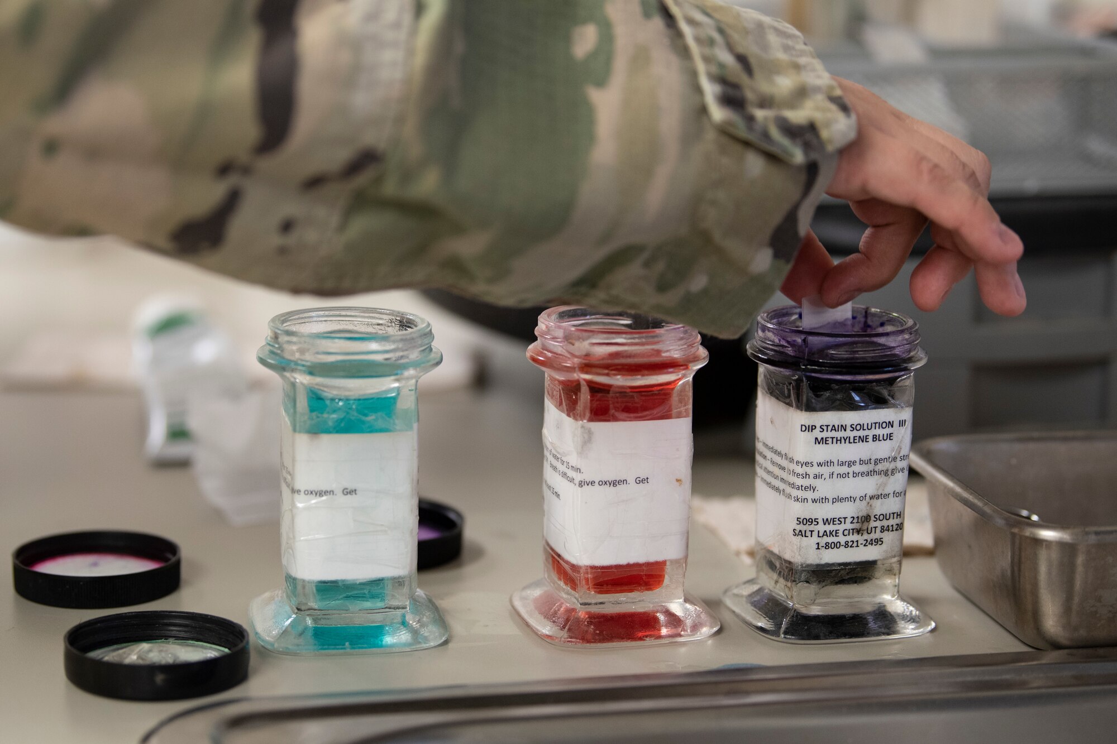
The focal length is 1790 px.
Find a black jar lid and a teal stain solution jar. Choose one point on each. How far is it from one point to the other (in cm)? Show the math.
Black jar lid: at (155, 654), depth ~ 54.3 cm
Teal stain solution jar: at (349, 485), depth ~ 53.5 cm
Gap across the image ~ 7.9 cm
Depth gap = 54.3 - 53.5 = 0.8 cm
Straight-line distance = sqrt(gap across the image**2 + depth gap**2) = sqrt(7.9**2 + 0.8**2) = 7.9 cm
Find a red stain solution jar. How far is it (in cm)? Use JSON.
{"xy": [615, 480], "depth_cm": 54.4}
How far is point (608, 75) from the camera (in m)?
0.47
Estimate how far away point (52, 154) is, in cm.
44.7
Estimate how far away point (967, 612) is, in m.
0.60
